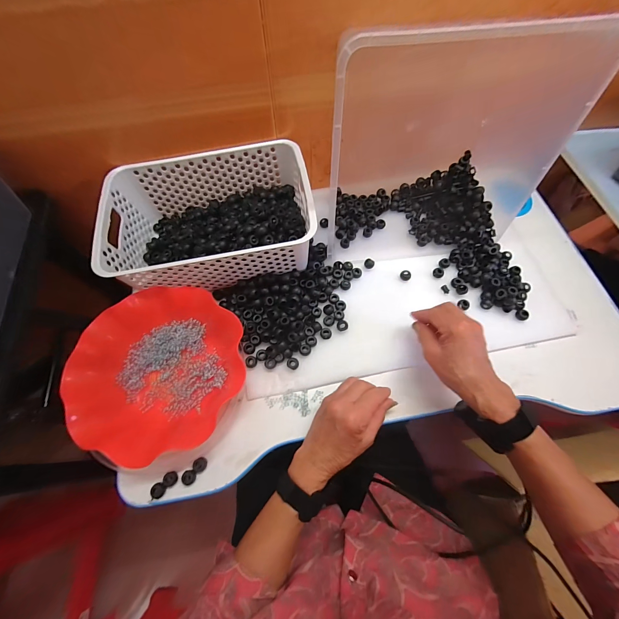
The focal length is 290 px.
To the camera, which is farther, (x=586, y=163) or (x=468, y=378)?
(x=586, y=163)

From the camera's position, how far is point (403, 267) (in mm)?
493

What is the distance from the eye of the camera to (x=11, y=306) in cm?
38.0

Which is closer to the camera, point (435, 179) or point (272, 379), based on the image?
point (272, 379)

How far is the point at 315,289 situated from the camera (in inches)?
18.07

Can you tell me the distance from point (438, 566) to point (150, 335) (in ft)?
1.68

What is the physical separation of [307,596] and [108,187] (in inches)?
23.51

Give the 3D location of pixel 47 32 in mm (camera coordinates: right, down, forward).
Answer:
(-353, -375, 386)

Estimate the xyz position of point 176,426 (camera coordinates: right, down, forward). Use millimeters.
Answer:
(-183, 162, 395)

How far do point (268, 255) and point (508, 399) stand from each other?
344mm

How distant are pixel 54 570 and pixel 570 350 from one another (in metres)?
1.37

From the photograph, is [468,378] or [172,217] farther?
[172,217]

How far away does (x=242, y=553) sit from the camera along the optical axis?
1.063 ft

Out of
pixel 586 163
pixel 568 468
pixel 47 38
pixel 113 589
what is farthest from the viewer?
pixel 113 589

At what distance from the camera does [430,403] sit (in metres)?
0.41

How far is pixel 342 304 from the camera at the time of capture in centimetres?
45.9

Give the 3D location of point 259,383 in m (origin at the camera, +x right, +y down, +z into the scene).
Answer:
(-0.075, 0.110, 0.426)

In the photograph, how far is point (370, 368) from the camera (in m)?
0.43

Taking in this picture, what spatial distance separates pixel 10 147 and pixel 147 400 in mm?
396

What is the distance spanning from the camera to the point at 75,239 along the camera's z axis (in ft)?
1.57

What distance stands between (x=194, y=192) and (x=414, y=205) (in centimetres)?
40.6

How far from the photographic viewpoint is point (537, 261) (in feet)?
1.65

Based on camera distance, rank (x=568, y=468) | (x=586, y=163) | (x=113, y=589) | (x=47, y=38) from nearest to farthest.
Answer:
(x=568, y=468), (x=47, y=38), (x=586, y=163), (x=113, y=589)
